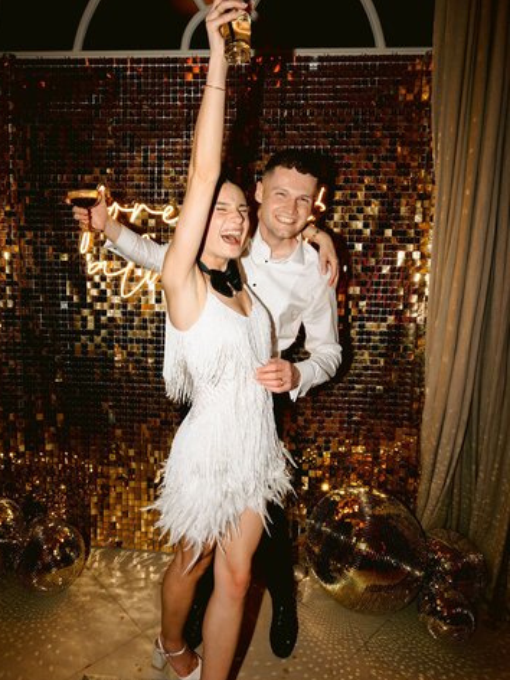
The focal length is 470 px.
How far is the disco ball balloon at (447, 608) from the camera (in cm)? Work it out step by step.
Opposite edges: (443, 582), (443, 640)
Physical span: about 29.3 cm
Span in pixels = 640 - 582 = 58 px
Distance = focal length * physical span / span in pixels = 470 * 29.3 / 58 = 237.4 cm
